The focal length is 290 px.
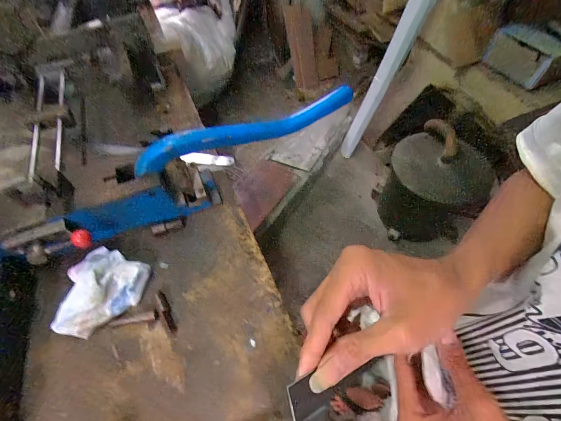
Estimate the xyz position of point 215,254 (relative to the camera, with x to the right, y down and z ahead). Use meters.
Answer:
(-0.131, 0.088, 0.586)

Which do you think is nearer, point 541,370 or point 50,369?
point 541,370

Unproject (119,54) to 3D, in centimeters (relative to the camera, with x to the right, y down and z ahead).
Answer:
(-43.7, -42.2, 79.3)

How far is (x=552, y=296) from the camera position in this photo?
0.667 feet

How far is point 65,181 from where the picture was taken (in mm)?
537

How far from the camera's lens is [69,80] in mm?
782

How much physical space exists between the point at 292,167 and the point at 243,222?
1.072 m

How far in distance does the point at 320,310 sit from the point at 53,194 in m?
0.557

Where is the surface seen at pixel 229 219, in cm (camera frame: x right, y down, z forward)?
(-11.1, 1.9, 63.4)

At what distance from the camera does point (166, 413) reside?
444mm

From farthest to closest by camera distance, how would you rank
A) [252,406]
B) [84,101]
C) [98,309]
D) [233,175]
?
[84,101], [233,175], [98,309], [252,406]

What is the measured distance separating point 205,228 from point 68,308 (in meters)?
0.267

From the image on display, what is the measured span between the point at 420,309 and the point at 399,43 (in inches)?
55.58

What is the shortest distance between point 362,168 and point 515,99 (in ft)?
3.077

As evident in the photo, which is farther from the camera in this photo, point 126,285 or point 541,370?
point 126,285

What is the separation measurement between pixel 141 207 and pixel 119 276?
0.455 ft

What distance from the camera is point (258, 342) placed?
1.621 ft

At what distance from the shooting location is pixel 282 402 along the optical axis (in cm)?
44.2

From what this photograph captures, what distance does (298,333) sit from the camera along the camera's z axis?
1.634ft

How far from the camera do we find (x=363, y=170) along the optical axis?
6.159 feet

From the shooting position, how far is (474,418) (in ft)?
0.742

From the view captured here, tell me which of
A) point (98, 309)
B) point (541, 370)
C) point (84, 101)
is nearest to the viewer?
point (541, 370)

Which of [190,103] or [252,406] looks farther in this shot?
[190,103]
